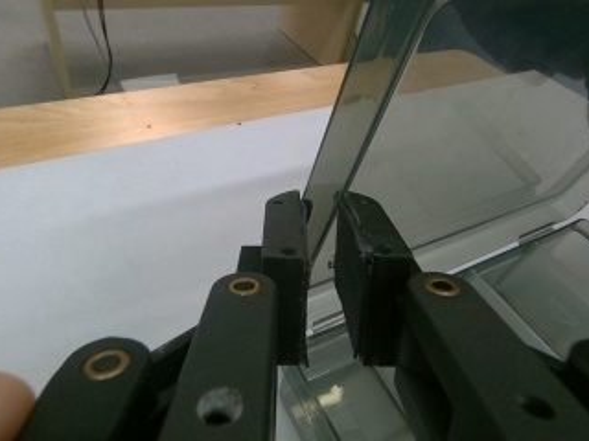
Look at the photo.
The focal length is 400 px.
### Check if the lid at (477, 138) is closer to camera than point (168, 72).
a) No
b) Yes
b

### Work out which of point (521, 298) and point (111, 322) is closer to the camera.
a) point (521, 298)
b) point (111, 322)
b

### What is the depth value of point (41, 287)?
a) 19 cm
b) 28 cm
a

### From where the camera stands, is point (138, 67) or point (420, 342) closer?
a) point (138, 67)
b) point (420, 342)
b

### Camera distance of point (15, 221)?
a) 13 cm
b) 21 cm
b

### Now find how far the lid at (477, 138) is from point (168, 72).
a) 170 cm
b) 365 cm
c) 116 cm
d) 249 cm
a

